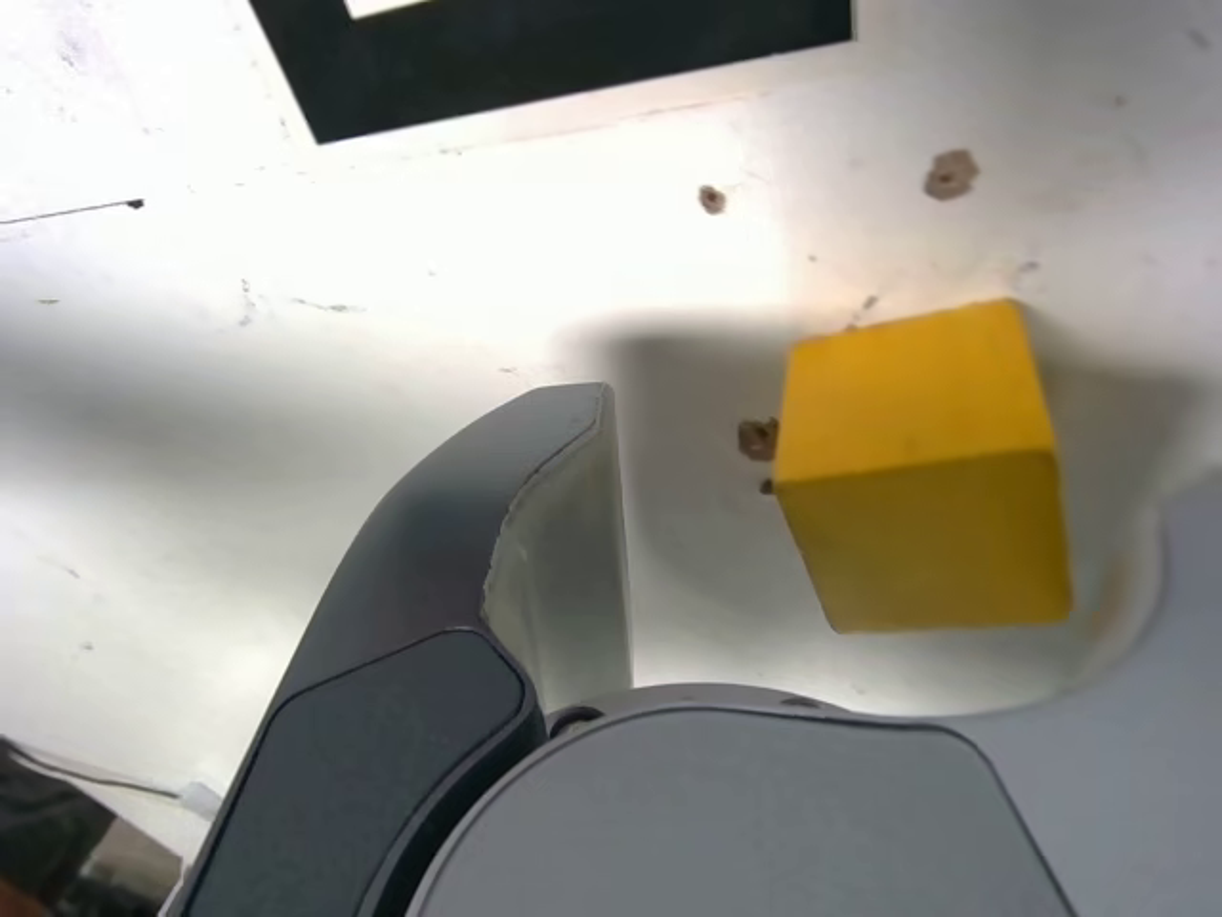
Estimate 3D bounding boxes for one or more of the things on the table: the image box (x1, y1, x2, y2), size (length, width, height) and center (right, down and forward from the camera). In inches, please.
- yellow cube: [773, 302, 1073, 632]; [1.5, 1.4, 1.9]; [2.1, 0.0, 5.0] in

